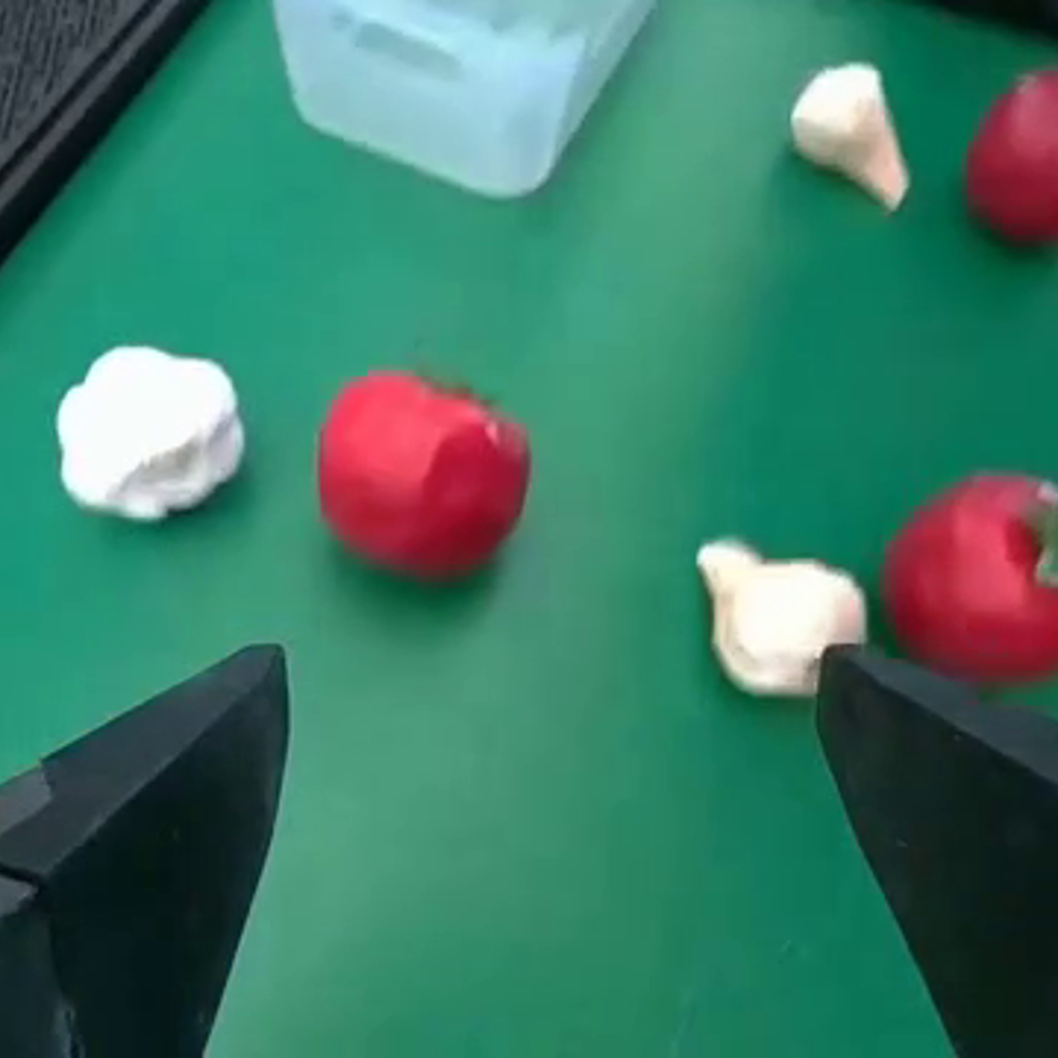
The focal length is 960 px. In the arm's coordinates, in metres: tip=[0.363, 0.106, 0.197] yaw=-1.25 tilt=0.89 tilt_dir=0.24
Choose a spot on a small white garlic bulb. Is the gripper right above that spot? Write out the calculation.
Small white garlic bulb: pixel (792, 603)
Spot straight below the gripper: (443, 953)
Error right in the image ≈ 0.105 m
Error up in the image ≈ 0.096 m
Image right, in the arm's axes = (cos(yaw), sin(yaw)) = (cos(-1.25), sin(-1.25)) = (0.315, -0.949)
Image up, in the arm's axes = (-sin(yaw), cos(yaw)) = (0.949, 0.315)
Move = error right · image right + error up · image up = 0.105 · (0.315, -0.949) + 0.096 · (0.949, 0.315) = (0.124, -0.069) m
New position = tip + move = (0.363, 0.106) + (0.124, -0.069) = (0.487, 0.037) m
Length of the move = √(0.124² + (-0.069)²) = 0.142 m
Lined up (within 0.02 m)? 0.142 ≥ 0.02, so no
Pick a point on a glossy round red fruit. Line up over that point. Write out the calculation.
Glossy round red fruit: pixel (1053, 145)
Spot straight below the gripper: (443, 953)
Error right in the image ≈ 0.242 m
Error up in the image ≈ 0.297 m
Image right, in the arm's axes = (cos(yaw), sin(yaw)) = (cos(-1.25), sin(-1.25)) = (0.315, -0.949)
Image up, in the arm's axes = (-sin(yaw), cos(yaw)) = (0.949, 0.315)
Move = error right · image right + error up · image up = 0.242 · (0.315, -0.949) + 0.297 · (0.949, 0.315) = (0.358, -0.136) m
New position = tip + move = (0.363, 0.106) + (0.358, -0.136) = (0.721, -0.030) m
Length of the move = √(0.358² + (-0.136)²) = 0.383 m
Lined up before moving (within 0.02 m)? 0.383 ≥ 0.02, so no
